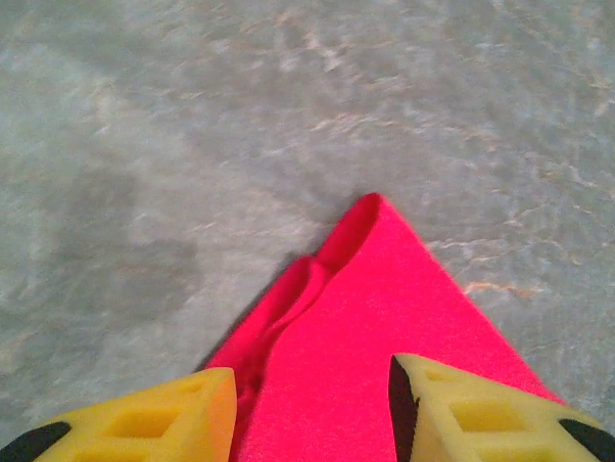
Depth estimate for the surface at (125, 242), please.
0.164 meters
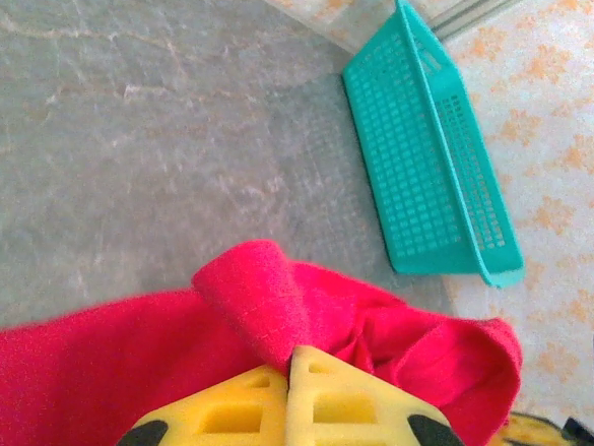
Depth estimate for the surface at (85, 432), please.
0.161 meters
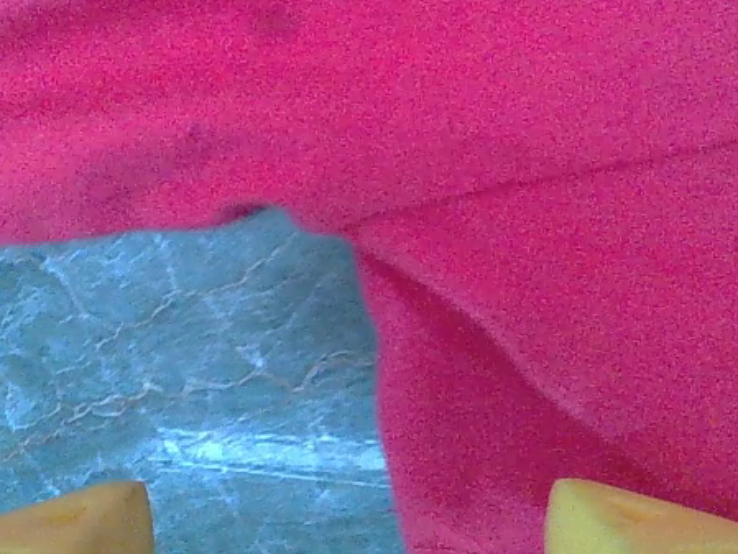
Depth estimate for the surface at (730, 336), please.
0.110 meters
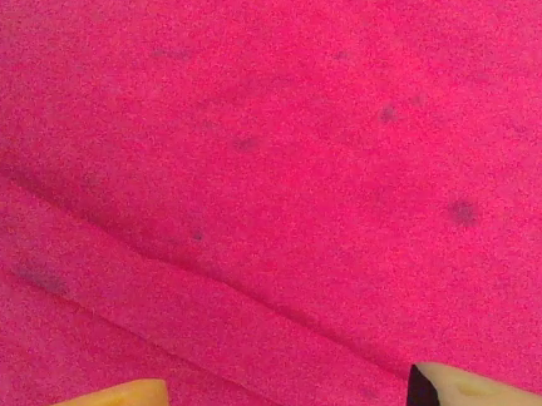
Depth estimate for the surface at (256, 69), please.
0.158 meters
